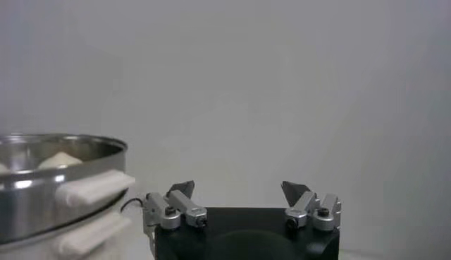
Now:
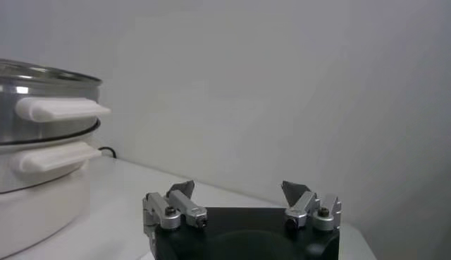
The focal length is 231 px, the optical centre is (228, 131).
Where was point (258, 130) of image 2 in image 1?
[282, 168]
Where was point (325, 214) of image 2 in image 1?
on the gripper
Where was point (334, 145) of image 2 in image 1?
[363, 178]
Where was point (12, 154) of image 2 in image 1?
[53, 239]
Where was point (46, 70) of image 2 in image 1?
[77, 137]
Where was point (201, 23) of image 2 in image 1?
[214, 71]
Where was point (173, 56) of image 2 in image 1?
[189, 104]
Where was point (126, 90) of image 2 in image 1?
[149, 139]
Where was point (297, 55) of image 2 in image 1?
[311, 91]
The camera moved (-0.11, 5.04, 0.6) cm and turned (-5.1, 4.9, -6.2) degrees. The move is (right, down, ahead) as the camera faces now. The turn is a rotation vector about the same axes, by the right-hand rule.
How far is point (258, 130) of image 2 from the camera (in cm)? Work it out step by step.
In image 1: (282, 168)
Lens distortion: small
Corrected for the turn = (282, 168) rotated by (5.1, -4.9, 6.2) degrees = (258, 151)
Disparity in y = 151 - 130 = 21 px
Pixels from centre = 151 - 131 = 20 px
Depth = (focal length * move down - pixels from centre * move ahead) / disparity = (231 * 5.04 - 20 * 0.6) / 21 = (1164.24 - 12) / 21 = 1152.24 / 21 = 54.9 cm
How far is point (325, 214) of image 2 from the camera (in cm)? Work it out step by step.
In image 1: it moves with the camera, so can't triangulate
Depth by eye ~ 14.9 cm
